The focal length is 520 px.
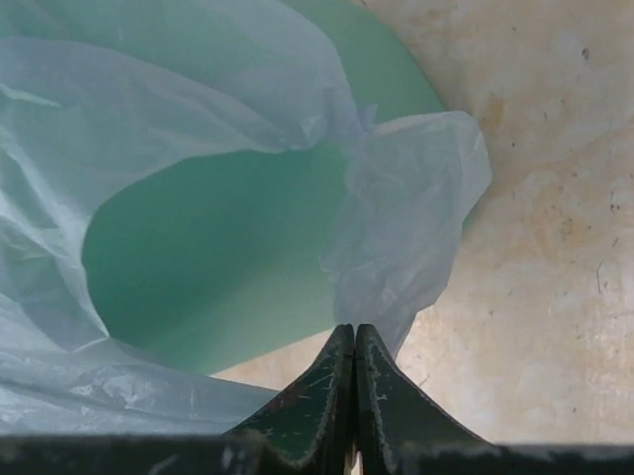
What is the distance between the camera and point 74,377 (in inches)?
6.13

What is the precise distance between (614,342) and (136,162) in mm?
249

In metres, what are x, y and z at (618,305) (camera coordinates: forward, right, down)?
(0.261, 0.160, 0.036)

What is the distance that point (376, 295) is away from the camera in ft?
0.50

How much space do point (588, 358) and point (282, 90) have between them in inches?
8.74

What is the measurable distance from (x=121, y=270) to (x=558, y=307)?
0.760ft

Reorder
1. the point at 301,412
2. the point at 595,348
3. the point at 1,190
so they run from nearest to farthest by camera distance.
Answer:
the point at 301,412 < the point at 1,190 < the point at 595,348

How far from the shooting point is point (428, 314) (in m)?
0.34

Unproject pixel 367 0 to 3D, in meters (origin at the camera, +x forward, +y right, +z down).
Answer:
(0.356, 0.035, -0.160)

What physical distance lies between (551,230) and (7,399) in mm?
259

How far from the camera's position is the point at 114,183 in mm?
154

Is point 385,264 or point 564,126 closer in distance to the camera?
point 385,264

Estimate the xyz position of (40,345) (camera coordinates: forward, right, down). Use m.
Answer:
(0.153, -0.077, 0.030)

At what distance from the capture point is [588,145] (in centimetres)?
26.8

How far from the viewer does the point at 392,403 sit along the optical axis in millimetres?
85

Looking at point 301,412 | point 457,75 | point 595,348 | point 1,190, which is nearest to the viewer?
point 301,412

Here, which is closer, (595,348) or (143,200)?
(143,200)

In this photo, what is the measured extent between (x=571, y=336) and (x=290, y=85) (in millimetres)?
212

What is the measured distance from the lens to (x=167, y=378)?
0.16m

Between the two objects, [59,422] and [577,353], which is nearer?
[59,422]

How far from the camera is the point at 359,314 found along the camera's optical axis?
0.489ft

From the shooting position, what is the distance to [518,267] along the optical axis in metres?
0.30

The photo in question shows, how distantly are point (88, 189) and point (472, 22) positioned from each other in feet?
0.82
